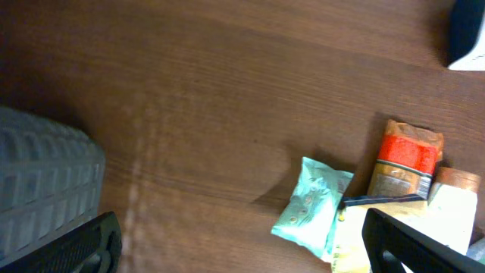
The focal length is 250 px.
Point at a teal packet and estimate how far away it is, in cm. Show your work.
Pixel: (307, 220)
Edges: (301, 244), (328, 167)
Span in pixels = sqrt((328 - 301)^2 + (244 - 167)^2) = 82 px
Real span ≈ 11.5 cm
Distance from the camera = focal length * real span / span in pixels = 250 * 11.5 / 82 = 35.1 cm
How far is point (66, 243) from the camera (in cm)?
6.9
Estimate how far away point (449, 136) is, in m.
0.40
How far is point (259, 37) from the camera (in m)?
0.39
